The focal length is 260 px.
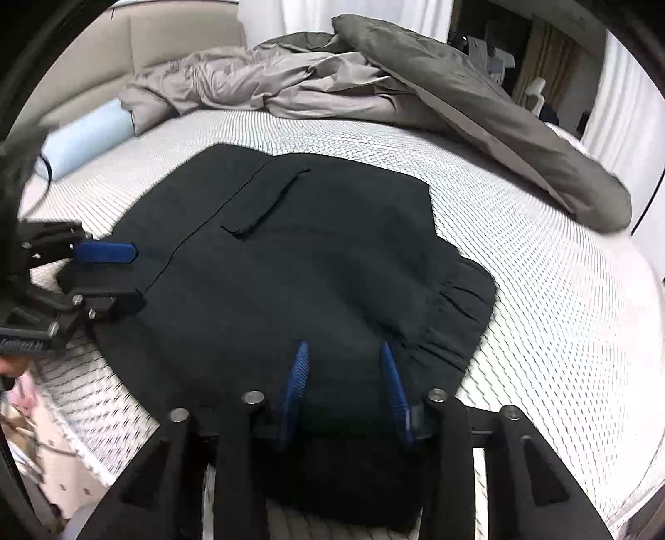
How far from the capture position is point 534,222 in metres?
0.315

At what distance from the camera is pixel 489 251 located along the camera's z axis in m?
0.232

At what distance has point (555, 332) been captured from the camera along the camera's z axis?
0.563ft

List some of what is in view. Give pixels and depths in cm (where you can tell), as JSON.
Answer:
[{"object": "light blue pillow", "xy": [83, 137]}, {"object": "pants", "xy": [299, 266], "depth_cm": 16.5}]

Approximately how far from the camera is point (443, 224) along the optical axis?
0.804 ft

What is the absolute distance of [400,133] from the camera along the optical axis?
49.9 centimetres

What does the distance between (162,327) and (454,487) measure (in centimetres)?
16.0

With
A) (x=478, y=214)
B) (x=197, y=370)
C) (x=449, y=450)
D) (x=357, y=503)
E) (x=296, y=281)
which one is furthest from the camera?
(x=478, y=214)

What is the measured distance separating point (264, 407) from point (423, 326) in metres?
0.100

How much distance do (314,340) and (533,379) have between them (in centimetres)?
15.5

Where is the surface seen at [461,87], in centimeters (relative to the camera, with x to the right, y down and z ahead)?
(23.0, -37.1, 33.8)

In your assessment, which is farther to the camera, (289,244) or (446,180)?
(446,180)

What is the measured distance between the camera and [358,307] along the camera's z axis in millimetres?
149

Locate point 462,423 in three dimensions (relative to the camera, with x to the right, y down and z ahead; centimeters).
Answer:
(3.6, 4.1, 6.1)

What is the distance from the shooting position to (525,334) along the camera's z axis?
163mm

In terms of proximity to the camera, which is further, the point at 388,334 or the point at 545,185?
the point at 545,185

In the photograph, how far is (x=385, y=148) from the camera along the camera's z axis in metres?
0.403

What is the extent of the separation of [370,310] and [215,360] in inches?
3.56
